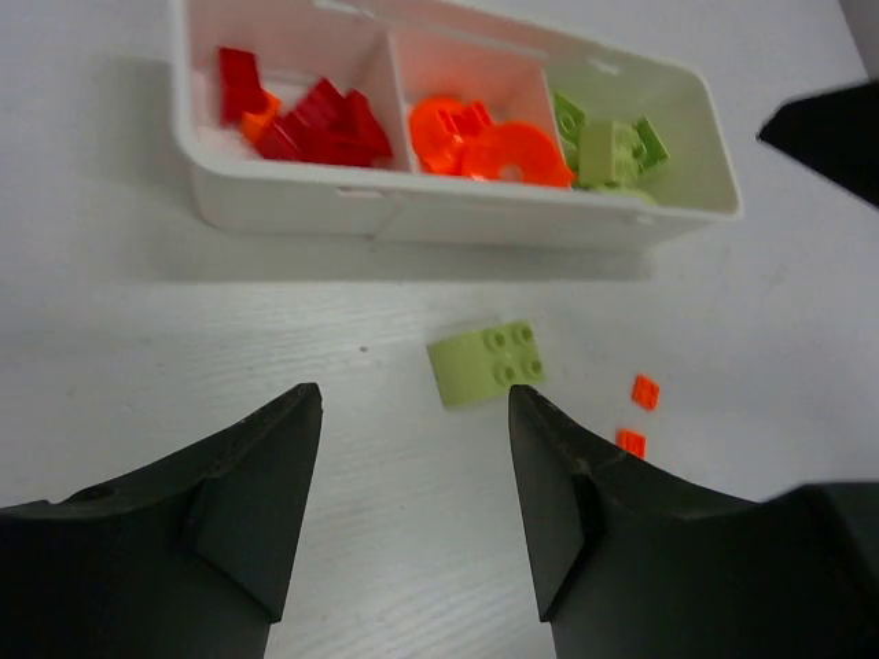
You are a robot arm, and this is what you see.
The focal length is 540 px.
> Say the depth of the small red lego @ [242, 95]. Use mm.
221
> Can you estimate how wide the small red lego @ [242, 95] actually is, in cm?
1.6
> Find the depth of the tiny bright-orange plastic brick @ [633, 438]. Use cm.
29.6
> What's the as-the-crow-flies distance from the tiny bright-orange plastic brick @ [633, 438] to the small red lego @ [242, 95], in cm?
25.6
